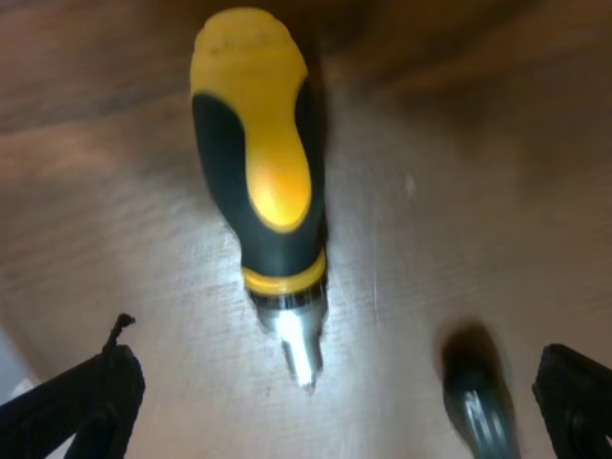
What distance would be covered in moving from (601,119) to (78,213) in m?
0.160

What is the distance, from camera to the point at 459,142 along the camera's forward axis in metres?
0.119

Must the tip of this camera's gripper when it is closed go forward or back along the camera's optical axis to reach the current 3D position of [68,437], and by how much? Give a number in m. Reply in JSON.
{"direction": "back", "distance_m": 0.019}

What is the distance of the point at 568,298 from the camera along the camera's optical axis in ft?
0.458

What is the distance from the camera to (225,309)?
0.146 metres

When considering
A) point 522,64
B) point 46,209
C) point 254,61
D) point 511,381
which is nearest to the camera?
point 254,61

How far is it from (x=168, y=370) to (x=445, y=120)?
0.131 m

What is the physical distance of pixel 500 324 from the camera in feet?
0.475

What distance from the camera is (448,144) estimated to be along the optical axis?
11.9cm

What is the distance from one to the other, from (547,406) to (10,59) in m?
0.158

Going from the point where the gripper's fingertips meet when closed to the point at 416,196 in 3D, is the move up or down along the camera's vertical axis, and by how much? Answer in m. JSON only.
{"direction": "up", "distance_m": 0.044}

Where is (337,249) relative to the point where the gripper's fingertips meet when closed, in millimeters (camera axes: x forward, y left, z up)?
(40, -4, 28)

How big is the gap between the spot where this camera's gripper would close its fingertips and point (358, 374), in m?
0.067

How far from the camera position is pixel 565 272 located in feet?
0.444

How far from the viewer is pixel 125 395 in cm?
9.4

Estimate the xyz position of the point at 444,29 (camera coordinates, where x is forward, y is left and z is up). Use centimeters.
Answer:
(10.6, -3.7, 5.3)

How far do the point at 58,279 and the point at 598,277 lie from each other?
18.4cm

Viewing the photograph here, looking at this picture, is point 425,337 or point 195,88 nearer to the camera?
point 195,88

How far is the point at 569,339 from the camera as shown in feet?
0.482

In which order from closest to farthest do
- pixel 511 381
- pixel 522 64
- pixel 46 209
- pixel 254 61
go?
pixel 254 61 → pixel 522 64 → pixel 46 209 → pixel 511 381

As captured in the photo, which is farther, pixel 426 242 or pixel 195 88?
pixel 426 242

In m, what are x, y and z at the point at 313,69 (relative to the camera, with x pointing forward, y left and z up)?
(0.112, -0.002, 0.043)

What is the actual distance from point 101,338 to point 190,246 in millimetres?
52

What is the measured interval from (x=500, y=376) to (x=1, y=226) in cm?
18.1

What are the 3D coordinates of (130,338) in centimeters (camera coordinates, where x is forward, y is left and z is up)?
(15.2, 6.2, -3.9)

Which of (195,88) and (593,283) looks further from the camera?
(593,283)

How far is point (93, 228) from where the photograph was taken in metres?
0.135
